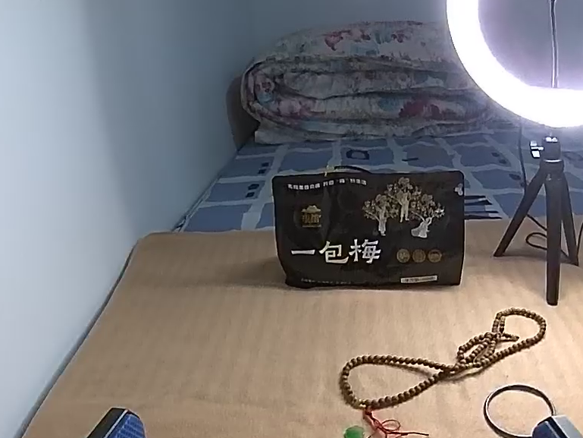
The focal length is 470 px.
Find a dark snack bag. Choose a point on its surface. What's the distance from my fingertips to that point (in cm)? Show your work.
Where the fingertips would meet: pixel (332, 405), depth: about 13.1 cm
Dark snack bag: pixel (346, 227), depth: about 57.6 cm
Ahead = object depth - fingertip depth = 57.6 - 13.1 = 44.5 cm
Right of the fingertips: about 1.6 cm
Down from the fingertips: about -10.4 cm
Straight-line distance = sqrt(ahead^2 + right^2 + down^2) = sqrt(44.5^2 + 1.6^2 + (-10.4)^2) = 45.7 cm
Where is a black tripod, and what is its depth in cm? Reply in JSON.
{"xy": [548, 155], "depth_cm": 51.7}
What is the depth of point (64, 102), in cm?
50.3
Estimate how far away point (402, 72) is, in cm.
116.7
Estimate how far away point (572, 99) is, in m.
0.467
